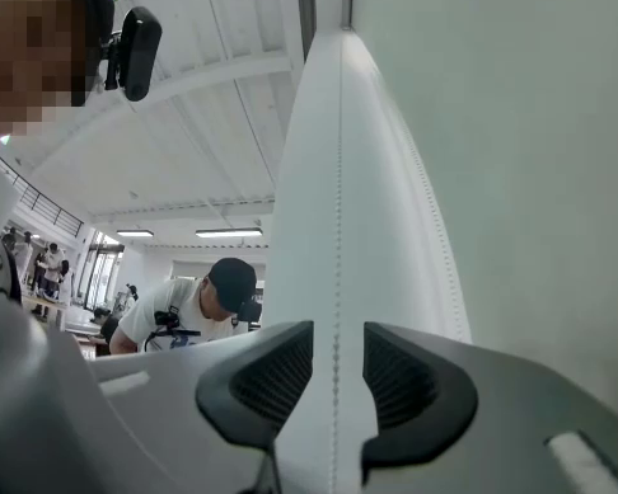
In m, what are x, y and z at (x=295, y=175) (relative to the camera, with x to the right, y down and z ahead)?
(-0.018, -0.091, 0.236)

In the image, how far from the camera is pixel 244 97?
130.3 cm

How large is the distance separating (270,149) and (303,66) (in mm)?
984

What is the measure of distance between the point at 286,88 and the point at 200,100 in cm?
79.1

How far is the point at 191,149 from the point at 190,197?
1021 millimetres

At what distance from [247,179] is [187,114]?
101.0 cm

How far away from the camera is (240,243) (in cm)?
398.6

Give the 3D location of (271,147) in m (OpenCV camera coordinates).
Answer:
(-0.404, -1.007, 1.815)

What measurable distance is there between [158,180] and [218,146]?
1.295 meters

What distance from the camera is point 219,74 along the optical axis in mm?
942

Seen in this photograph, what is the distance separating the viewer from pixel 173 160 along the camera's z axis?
198.3cm

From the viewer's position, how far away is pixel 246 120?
1512 millimetres

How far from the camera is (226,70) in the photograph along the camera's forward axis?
923 mm

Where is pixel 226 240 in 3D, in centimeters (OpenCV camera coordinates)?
(-172.8, -11.8, 393.7)

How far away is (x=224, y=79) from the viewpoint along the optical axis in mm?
979

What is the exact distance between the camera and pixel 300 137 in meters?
0.265

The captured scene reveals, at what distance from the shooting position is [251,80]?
117.0cm

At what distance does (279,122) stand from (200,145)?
934 mm
